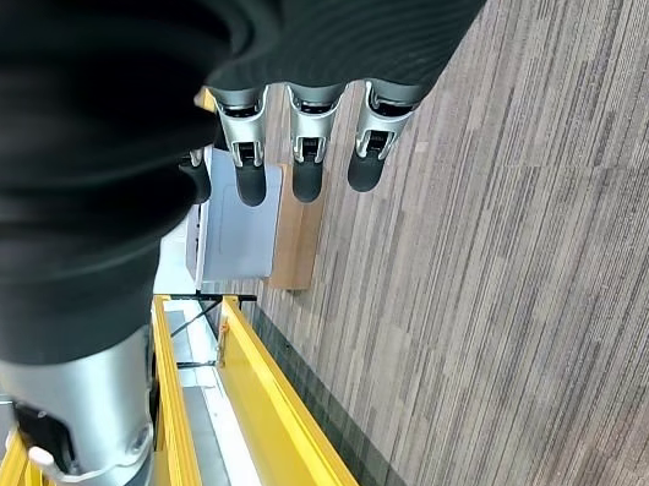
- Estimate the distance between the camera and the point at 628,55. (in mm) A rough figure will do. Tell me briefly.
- Somewhere near 536 mm.
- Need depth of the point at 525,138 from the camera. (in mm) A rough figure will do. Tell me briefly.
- I'd estimate 670 mm.
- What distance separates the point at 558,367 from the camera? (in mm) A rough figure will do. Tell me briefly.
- It's about 620 mm away.
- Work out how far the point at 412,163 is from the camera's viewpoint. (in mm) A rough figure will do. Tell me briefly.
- I'd say 919 mm.
